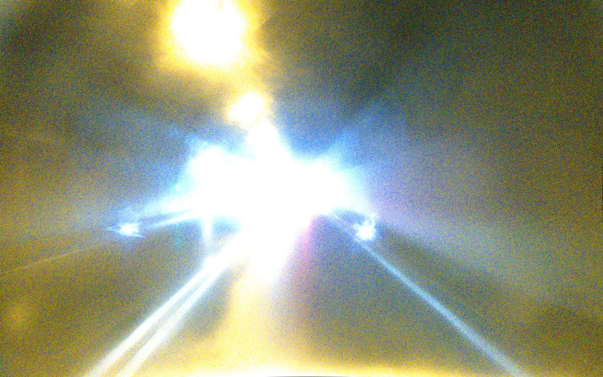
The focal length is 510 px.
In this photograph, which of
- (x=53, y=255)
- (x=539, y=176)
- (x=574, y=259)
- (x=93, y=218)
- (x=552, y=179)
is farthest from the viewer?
(x=93, y=218)

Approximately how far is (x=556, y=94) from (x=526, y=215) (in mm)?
1809

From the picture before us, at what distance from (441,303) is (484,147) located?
12.2 ft

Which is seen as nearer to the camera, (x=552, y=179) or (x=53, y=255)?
(x=552, y=179)

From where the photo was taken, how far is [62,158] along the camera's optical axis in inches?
573

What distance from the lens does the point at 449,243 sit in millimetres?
11092

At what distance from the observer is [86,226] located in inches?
628

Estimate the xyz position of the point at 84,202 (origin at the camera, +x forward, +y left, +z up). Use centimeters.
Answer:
(1618, 710, -53)

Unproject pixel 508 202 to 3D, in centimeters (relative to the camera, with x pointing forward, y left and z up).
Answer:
(865, -345, -28)

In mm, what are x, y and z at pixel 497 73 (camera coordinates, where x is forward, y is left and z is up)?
(8670, -3261, 1830)

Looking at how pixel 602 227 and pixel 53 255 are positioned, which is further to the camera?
pixel 53 255

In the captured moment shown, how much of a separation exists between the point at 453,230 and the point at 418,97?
400 centimetres

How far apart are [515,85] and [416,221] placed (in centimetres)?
687

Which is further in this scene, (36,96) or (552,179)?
(36,96)

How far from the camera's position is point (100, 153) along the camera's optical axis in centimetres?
1772

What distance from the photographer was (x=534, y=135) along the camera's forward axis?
7.73 meters

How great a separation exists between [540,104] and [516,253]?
222 cm

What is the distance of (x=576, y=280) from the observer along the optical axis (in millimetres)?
6315

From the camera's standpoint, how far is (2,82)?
11.4 m

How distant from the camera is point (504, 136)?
28.8 ft

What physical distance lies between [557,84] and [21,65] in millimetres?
11109

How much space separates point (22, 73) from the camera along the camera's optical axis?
39.5 ft

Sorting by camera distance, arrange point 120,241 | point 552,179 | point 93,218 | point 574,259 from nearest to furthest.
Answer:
point 574,259 → point 552,179 → point 120,241 → point 93,218
